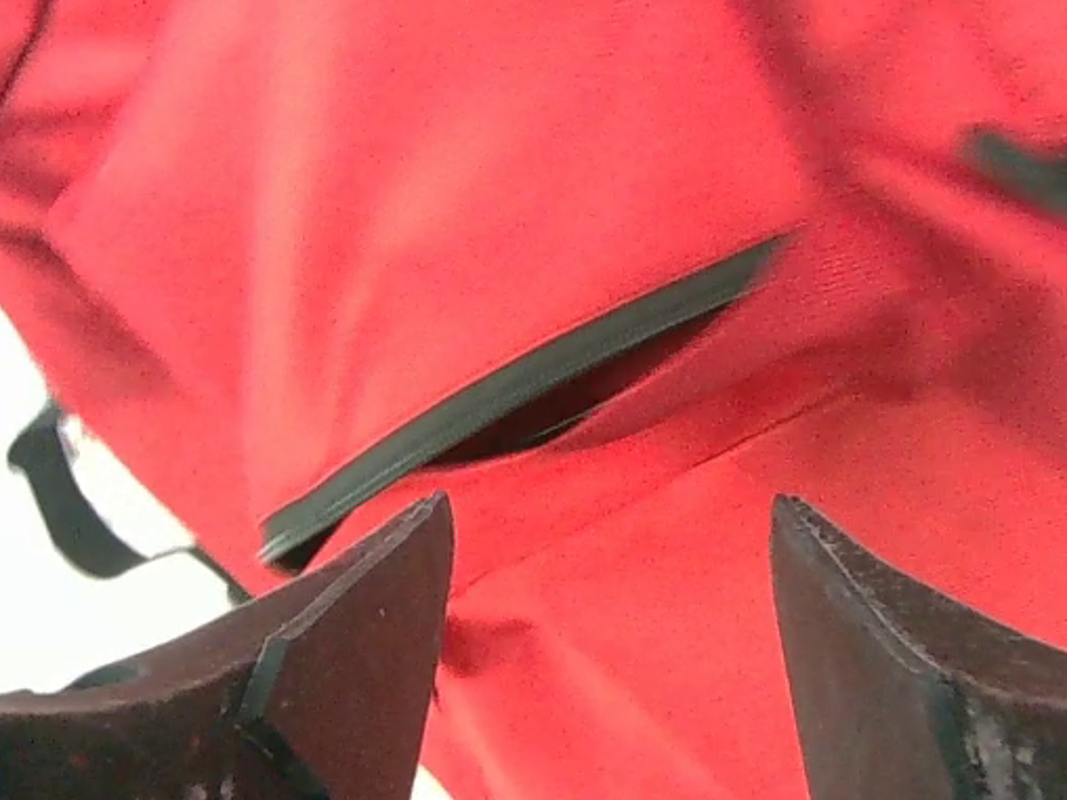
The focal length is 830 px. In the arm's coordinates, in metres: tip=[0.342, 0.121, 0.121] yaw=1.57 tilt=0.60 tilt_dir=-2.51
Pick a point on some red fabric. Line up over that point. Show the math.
Red fabric: pixel (1019, 406)
Where the gripper would land: (718, 388)
Offset right in the image ~ 0.070 m
Offset up in the image ~ -0.002 m
Image right, in the arm's axes = (cos(yaw), sin(yaw)) = (cos(1.57), sin(1.57)) = (0.001, 1.000)
Image up, in the arm's axes = (-sin(yaw), cos(yaw)) = (-1.000, 0.001)
Move = offset right * image right + offset up * image up = 0.070 * (0.001, 1.000) + (-0.002) * (-1.000, 0.001) = (0.002, 0.070) m
Goal = tip + move = (0.342, 0.121) + (0.002, 0.070) = (0.344, 0.191) m
Length of the move = sqrt(0.002**2 + 0.070**2) = 0.070 m
Lined up before the move (within 0.02 m)? 0.070 >= 0.02, so no
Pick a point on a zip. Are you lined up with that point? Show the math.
Zip: pixel (454, 420)
Where the gripper would land: (718, 388)
Offset right in the image ~ -0.044 m
Offset up in the image ~ 0.005 m (as if seen from straight overhead; perspective puts the point's pixel below the landing spot)
Image right, in the arm's axes = (cos(yaw), sin(yaw)) = (cos(1.57), sin(1.57)) = (0.001, 1.000)
Image up, in the arm's axes = (-sin(yaw), cos(yaw)) = (-1.000, 0.001)
Move = offset right * image right + offset up * image up = -0.044 * (0.001, 1.000) + 0.005 * (-1.000, 0.001) = (-0.005, -0.044) m
Goal = tip + move = (0.342, 0.121) + (-0.005, -0.044) = (0.337, 0.077) m
Length of the move = sqrt((-0.005)**2 + (-0.044)**2) = 0.044 m
Lined up (within 0.02 m)? 0.044 >= 0.02, so no
